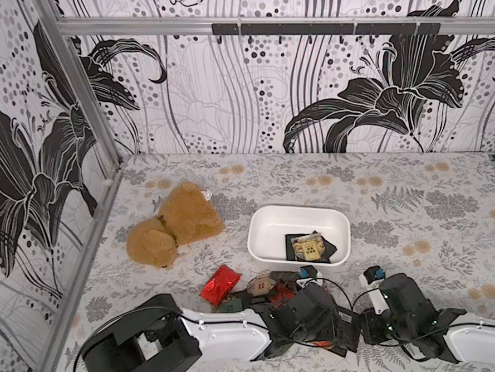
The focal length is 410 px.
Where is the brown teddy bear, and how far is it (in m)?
(189, 215), 0.971 m
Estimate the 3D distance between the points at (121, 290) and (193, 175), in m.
0.382
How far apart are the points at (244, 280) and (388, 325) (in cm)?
35.8
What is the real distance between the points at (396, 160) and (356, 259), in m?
0.382
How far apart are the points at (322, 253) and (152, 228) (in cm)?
40.9
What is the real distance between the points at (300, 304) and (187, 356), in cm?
26.6
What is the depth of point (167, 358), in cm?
45.5
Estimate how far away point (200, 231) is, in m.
1.009
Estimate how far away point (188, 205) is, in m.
0.968
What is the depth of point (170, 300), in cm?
50.7
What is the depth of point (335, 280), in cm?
97.3
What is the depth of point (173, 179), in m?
1.191
